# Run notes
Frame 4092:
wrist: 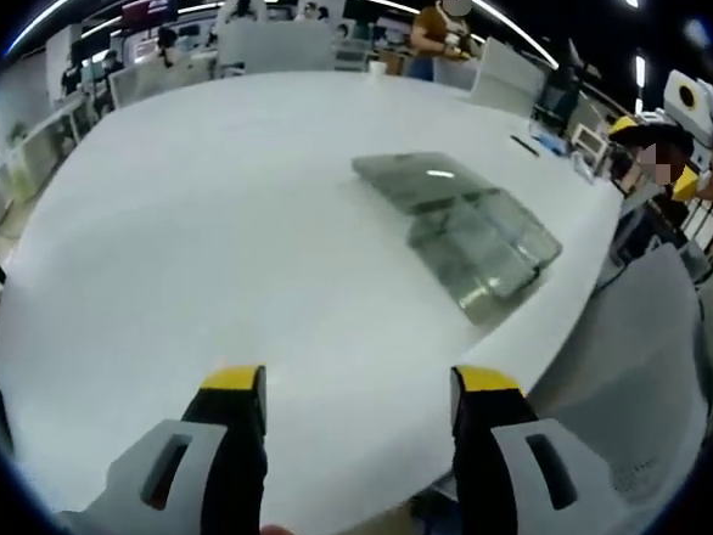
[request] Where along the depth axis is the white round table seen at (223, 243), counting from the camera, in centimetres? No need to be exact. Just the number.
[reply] 23
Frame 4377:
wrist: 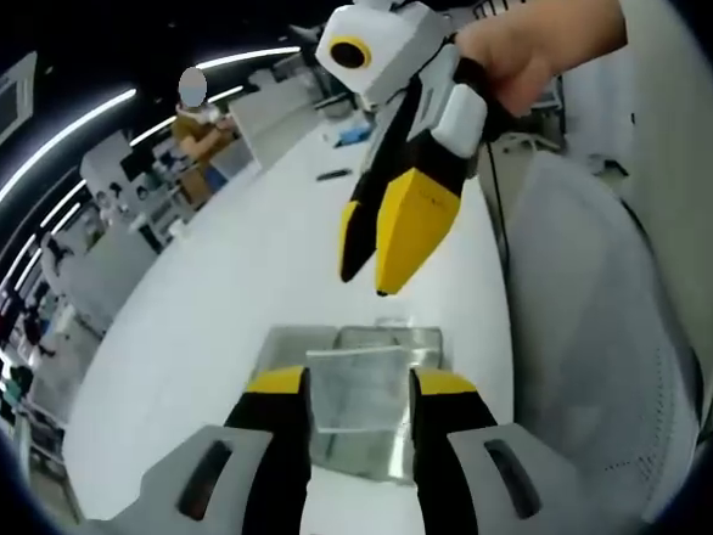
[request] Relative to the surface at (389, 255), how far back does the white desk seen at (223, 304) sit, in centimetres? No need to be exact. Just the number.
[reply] 39
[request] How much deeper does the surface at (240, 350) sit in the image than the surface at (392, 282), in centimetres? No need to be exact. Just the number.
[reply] 29
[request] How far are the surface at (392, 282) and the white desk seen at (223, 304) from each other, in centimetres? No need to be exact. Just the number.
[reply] 49
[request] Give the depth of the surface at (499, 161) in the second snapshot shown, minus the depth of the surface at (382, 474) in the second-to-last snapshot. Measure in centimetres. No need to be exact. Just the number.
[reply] 186
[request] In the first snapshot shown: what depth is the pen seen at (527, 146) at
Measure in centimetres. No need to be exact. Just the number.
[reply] 62
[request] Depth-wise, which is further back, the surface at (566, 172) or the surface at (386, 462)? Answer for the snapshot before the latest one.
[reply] surface at (566, 172)
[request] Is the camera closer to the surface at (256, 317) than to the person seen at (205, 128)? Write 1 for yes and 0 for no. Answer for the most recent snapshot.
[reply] 1
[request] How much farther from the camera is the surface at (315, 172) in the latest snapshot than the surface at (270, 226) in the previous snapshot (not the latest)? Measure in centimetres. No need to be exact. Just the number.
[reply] 58
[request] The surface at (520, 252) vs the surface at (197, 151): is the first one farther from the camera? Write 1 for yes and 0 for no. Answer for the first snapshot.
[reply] 0
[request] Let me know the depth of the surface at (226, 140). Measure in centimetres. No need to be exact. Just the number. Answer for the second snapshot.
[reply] 129
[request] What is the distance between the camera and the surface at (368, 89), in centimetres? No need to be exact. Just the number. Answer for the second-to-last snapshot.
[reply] 70
